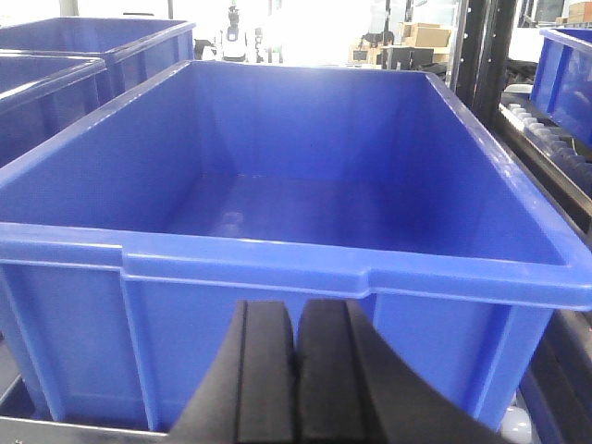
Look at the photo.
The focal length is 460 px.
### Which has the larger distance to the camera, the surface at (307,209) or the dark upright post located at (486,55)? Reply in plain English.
In terms of distance to the camera, between the surface at (307,209) and the dark upright post located at (486,55) the larger belongs to the dark upright post located at (486,55).

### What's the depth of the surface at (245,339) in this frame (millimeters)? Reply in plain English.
The estimated depth of the surface at (245,339) from the camera is 93 millimeters.

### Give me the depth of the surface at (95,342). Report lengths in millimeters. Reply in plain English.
The surface at (95,342) sits 282 millimeters from the camera.

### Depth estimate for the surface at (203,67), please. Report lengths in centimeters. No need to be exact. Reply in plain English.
Relative to the camera, the surface at (203,67) sits at a depth of 65 centimeters.

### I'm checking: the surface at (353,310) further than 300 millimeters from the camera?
nope

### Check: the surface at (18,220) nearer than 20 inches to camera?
yep

